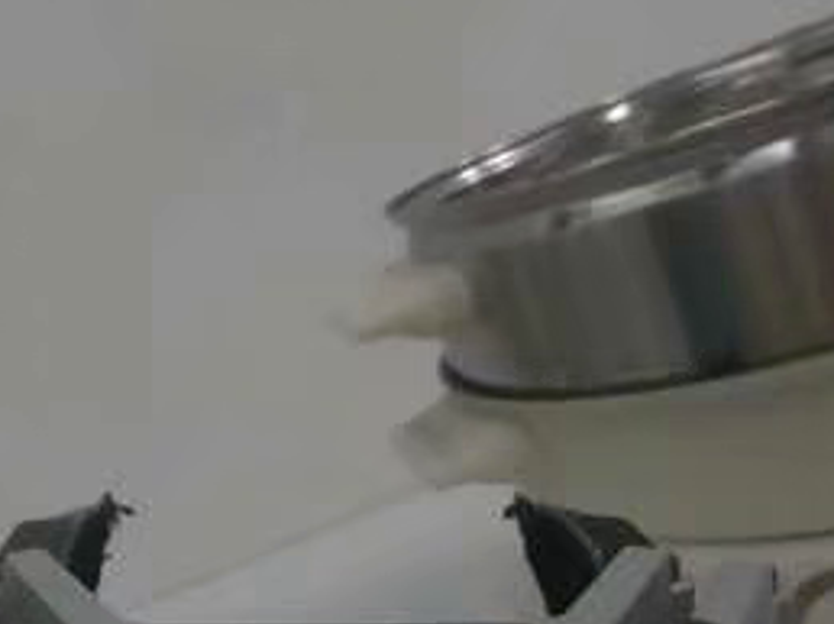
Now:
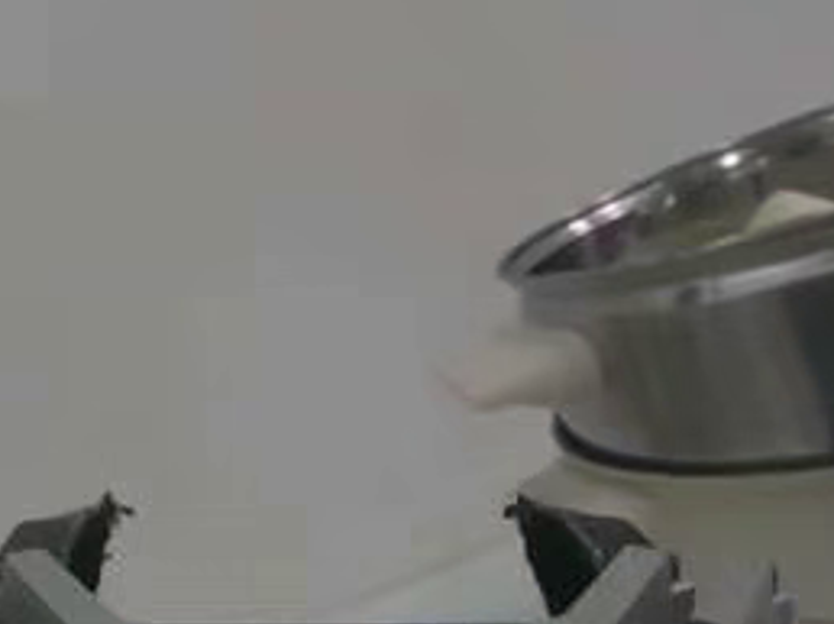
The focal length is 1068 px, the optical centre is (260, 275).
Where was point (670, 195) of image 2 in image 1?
[563, 144]
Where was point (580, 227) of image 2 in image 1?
[471, 176]
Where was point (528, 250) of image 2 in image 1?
[417, 196]
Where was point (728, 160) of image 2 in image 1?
[616, 112]
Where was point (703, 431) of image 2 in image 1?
[571, 354]
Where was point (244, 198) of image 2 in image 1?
[156, 151]
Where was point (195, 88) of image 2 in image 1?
[108, 39]
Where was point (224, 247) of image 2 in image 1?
[136, 199]
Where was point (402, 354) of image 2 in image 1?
[313, 308]
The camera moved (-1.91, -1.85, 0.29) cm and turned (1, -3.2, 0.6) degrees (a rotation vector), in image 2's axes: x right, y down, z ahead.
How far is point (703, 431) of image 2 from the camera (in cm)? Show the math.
In image 1: (571, 354)
Lens distortion: small
Corrected for the turn = (571, 354) rotated by (-1, 3.2, -0.6) degrees = (638, 371)
Shift in x = 638 − 703 = -65 px
Pixels from centre = 638 − 260 = 378 px
Depth = (focal length × move right − pixels from centre × move ahead) ÷ shift = (1068 × (-1.91) − 378 × 0.29) ÷ (-65) = (-2039.88 − 109.62) ÷ (-65) = -2149.5 ÷ (-65) = 33.1 cm
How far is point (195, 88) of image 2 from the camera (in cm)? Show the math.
In image 1: (108, 39)
Lens distortion: small
Corrected for the turn = (108, 39) rotated by (-1, 3.2, -0.6) degrees = (167, 61)
Shift in x = 167 − 195 = -28 px
Pixels from centre = 167 − 260 = -93 px
Depth = (focal length × move right − pixels from centre × move ahead) ÷ shift = (1068 × (-1.91) − (-93) × 0.29) ÷ (-28) = (-2039.88 − (-26.97)) ÷ (-28) = -2012.91 ÷ (-28) = 71.9 cm
